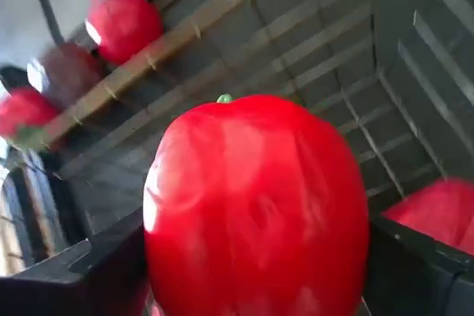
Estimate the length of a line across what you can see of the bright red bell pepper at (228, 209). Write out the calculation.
Physical size ≈ 6.1 cm
Edges: (143, 209), (367, 209)
Apparent size = 367 − 143 = 224 px
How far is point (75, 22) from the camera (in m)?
0.359
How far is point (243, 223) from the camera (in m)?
0.070
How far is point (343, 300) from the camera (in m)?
0.075
